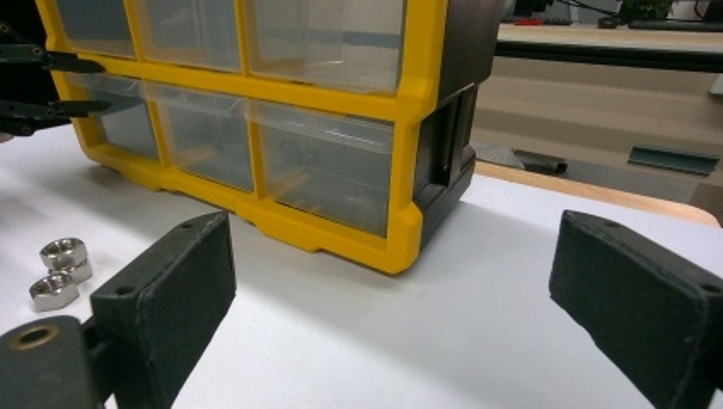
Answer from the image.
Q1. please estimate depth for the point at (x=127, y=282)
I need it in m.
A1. 0.07

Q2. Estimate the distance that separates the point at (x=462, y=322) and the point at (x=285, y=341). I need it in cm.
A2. 10

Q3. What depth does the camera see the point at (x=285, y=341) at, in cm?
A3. 20

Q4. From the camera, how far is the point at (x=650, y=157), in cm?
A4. 116

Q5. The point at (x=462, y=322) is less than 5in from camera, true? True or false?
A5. false

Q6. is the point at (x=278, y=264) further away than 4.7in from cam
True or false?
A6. true

